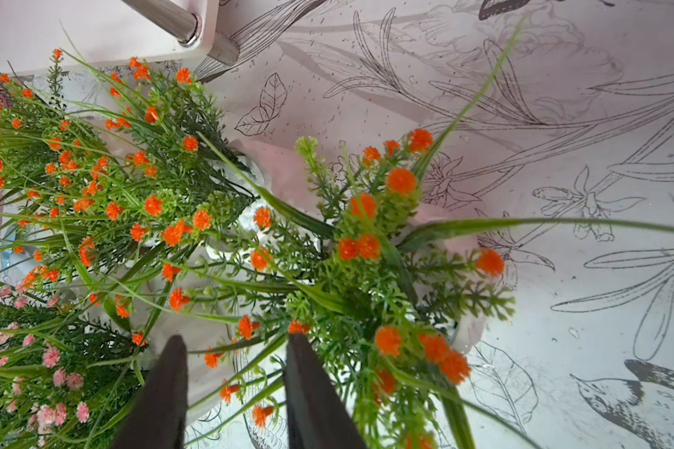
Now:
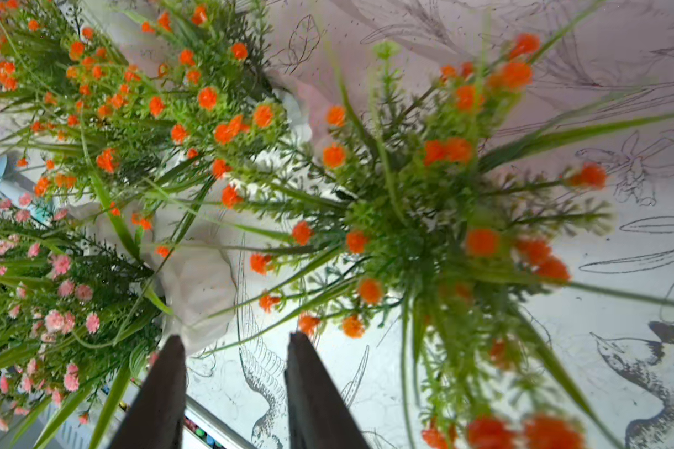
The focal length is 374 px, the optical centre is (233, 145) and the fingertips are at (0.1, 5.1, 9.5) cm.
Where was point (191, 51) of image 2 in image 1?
[146, 149]
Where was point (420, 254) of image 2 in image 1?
[357, 337]
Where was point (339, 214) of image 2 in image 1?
[286, 299]
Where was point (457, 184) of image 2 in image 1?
[384, 268]
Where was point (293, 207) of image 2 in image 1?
[246, 293]
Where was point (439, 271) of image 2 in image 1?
[368, 360]
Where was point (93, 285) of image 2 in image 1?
[83, 373]
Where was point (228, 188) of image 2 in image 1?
[175, 291]
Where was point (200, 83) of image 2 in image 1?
[157, 178]
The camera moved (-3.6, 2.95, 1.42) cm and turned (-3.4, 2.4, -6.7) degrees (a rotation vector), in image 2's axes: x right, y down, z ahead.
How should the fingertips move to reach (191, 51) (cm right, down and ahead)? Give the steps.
Match in image 1: (146, 149)
Lens distortion: small, but non-square pixels can throw off triangulation
Depth ≈ 18.9 cm
Right of the camera ≈ -2.1 cm
Down from the camera ≈ -4.4 cm
From the fingertips = (right, down, depth) − fingertips = (-2.1, -4.4, 18.9) − (0.1, 5.1, 9.5) = (-2.2, -9.5, 9.4) cm
If I closed now, would that point be between the fingertips? no
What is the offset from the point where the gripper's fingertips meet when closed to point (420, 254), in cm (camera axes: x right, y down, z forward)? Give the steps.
Match in image 1: (357, 337)
Lens distortion: small
With the camera's turn undone = (357, 337) rotated by (3.4, -2.4, 6.7) degrees = (316, 319)
Shift in x = 316 − 420 = -104 px
Pixels from centre = 316 − 233 = 83 px
Depth = (focal length × move right − pixels from centre × move ahead) / shift = (374 × (-3.6) − 83 × 1.42) / (-104) = (-1346.4 − 117.86) / (-104) = -1464.26 / (-104) = 14.1 cm
Right of the camera ≈ 7.1 cm
Down from the camera ≈ 3.9 cm
From the fingertips = (right, down, depth) − fingertips = (7.1, 3.9, 14.1) − (0.1, 5.1, 9.5) = (7.0, -1.2, 4.6) cm
If I closed now, would that point be between the fingertips? no
